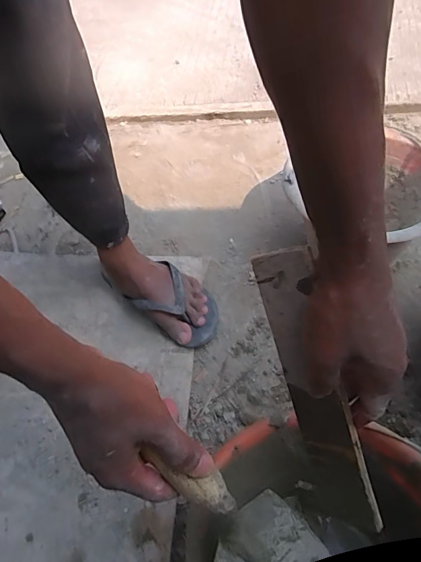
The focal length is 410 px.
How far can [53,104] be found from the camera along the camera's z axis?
472 millimetres

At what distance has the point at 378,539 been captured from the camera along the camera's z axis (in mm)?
453

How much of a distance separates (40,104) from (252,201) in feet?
1.49

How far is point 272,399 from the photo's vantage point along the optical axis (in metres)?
0.60

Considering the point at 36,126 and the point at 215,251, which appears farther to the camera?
the point at 215,251

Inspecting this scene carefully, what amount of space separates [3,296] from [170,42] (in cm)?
115.4

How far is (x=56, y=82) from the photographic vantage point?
45.9 centimetres

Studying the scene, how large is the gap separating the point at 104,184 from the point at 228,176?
1.125ft

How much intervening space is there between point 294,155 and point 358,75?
57 mm

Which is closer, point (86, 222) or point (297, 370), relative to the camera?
point (297, 370)

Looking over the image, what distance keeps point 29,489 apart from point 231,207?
0.59m

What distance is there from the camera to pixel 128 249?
2.195ft

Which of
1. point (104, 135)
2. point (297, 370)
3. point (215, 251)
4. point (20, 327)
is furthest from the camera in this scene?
point (215, 251)

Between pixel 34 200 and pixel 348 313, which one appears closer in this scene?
pixel 348 313

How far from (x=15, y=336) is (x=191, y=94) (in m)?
0.94

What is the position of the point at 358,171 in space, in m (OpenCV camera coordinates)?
(0.086, -0.063, 0.235)

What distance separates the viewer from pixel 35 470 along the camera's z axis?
55.0cm

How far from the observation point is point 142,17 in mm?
1263

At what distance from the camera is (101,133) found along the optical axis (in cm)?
55.9

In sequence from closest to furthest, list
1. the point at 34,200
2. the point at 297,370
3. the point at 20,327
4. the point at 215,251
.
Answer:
the point at 20,327, the point at 297,370, the point at 215,251, the point at 34,200

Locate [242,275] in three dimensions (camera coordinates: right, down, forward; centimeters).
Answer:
(5.7, -0.9, 71.8)

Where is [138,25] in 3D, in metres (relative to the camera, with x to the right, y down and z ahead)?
(-0.219, -0.781, 1.241)

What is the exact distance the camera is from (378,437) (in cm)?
41.1
